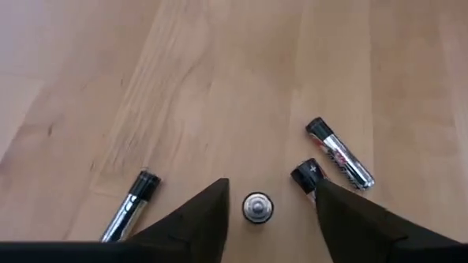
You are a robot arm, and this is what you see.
Relative to the gripper's fingertips, the small dark-tipped battery at (x=320, y=131) is positioned 2 cm to the right, 2 cm up and 3 cm forward.
In the left-right direction, the small dark-and-silver battery at (x=256, y=204) is displaced from the claw by 1 cm to the left.
